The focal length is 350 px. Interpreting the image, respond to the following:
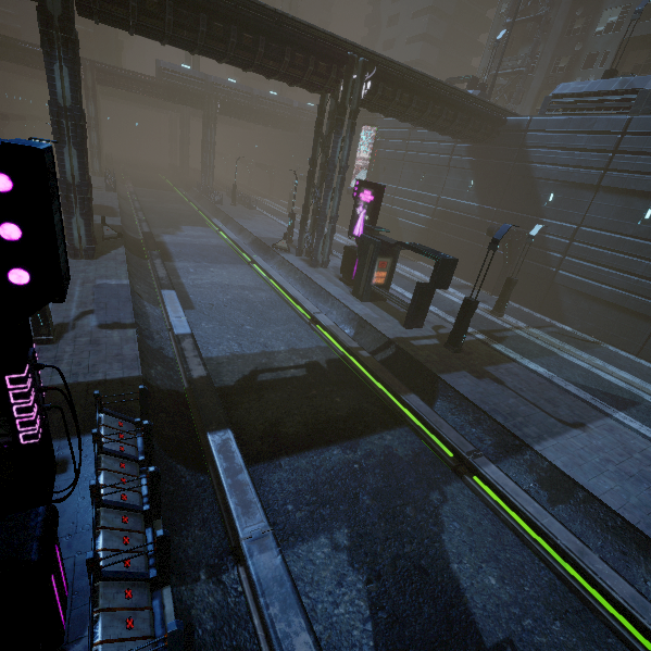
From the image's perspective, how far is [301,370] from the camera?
45.7 feet

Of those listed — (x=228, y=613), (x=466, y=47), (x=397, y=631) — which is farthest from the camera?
(x=466, y=47)

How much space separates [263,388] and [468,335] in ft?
36.9

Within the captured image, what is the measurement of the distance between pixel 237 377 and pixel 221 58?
1599 cm

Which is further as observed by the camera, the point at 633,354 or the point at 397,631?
the point at 633,354

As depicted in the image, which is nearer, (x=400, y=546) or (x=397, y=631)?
(x=397, y=631)

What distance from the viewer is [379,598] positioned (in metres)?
6.81

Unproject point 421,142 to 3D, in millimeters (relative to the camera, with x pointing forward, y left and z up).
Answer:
(32659, -8820, 16864)

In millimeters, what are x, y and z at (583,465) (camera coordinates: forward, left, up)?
(10091, -7461, -4075)

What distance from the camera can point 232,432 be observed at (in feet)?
29.9

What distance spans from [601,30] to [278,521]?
47721 millimetres

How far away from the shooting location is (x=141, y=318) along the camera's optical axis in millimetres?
14070

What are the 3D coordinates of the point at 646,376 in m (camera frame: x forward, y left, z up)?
(17.42, -15.92, -2.56)

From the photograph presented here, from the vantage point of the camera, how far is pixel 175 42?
53.7 feet

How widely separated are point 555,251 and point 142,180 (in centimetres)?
5928

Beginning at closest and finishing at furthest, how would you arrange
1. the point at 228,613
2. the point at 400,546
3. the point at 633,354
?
the point at 228,613 → the point at 400,546 → the point at 633,354

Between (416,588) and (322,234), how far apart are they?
19.8 m

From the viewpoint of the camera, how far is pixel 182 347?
40.7 ft

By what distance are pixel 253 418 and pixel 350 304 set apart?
9.60 meters

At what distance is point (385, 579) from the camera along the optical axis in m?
7.15

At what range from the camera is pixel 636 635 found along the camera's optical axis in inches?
272

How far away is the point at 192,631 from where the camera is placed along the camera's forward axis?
526 centimetres

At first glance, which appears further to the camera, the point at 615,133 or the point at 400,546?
the point at 615,133
